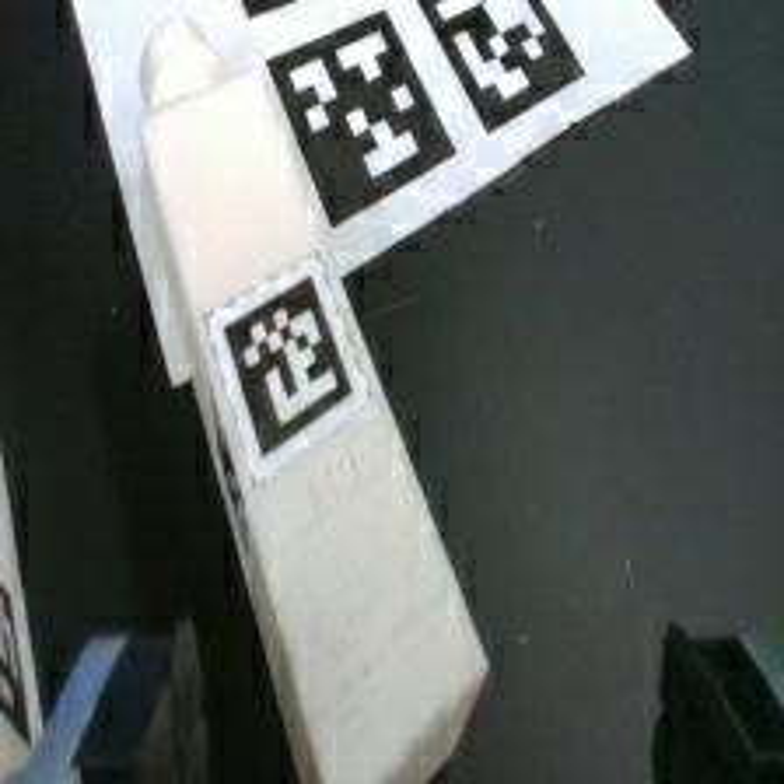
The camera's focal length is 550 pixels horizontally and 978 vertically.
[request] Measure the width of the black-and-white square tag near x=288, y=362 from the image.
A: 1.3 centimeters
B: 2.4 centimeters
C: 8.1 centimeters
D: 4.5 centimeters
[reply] B
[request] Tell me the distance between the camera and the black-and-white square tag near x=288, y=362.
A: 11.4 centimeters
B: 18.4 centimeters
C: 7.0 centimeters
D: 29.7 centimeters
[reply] A
